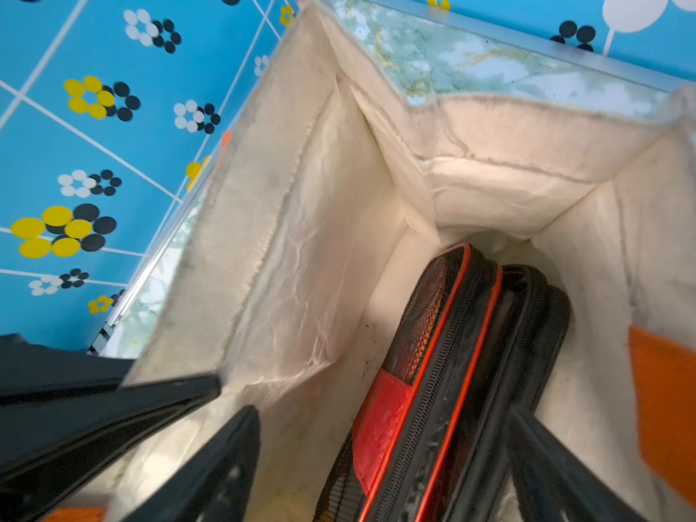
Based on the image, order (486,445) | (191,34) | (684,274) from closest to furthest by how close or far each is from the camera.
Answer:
1. (684,274)
2. (486,445)
3. (191,34)

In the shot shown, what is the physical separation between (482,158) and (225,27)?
1.657 feet

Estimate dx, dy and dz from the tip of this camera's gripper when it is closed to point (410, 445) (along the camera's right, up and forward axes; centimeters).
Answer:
(2.6, -4.7, 6.6)

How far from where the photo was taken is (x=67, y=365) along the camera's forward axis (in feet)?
0.354

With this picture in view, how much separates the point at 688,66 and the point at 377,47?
0.362 m

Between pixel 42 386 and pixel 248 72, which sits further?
pixel 248 72

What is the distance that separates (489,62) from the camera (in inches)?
14.04

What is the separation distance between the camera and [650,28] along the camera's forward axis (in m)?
0.272

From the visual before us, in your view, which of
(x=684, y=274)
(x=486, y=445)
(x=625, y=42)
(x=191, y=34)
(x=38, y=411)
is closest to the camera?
(x=684, y=274)

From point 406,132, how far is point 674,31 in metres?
0.372

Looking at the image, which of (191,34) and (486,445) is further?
(191,34)

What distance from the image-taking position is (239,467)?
8.9 centimetres

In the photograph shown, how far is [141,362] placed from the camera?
0.121 m

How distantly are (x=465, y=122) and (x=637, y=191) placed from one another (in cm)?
6.1

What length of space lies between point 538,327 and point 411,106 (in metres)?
0.129

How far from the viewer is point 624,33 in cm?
29.0

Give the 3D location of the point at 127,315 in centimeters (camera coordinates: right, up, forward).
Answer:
(-33.5, -7.7, 48.4)

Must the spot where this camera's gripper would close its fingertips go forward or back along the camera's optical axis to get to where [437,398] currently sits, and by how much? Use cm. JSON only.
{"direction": "forward", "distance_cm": 6.7}

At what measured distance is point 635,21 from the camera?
275mm

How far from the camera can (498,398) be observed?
0.150 meters

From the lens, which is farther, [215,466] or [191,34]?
[191,34]

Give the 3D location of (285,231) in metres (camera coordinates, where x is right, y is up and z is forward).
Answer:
(-0.032, 0.015, 0.157)

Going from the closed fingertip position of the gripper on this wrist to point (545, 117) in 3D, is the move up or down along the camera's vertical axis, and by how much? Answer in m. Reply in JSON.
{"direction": "up", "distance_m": 0.092}

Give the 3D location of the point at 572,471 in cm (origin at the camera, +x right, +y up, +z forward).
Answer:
(5.0, -4.4, 6.1)

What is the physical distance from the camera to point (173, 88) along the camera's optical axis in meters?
0.447

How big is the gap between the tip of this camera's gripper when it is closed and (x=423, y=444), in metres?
0.086

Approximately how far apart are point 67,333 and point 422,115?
2.039 feet
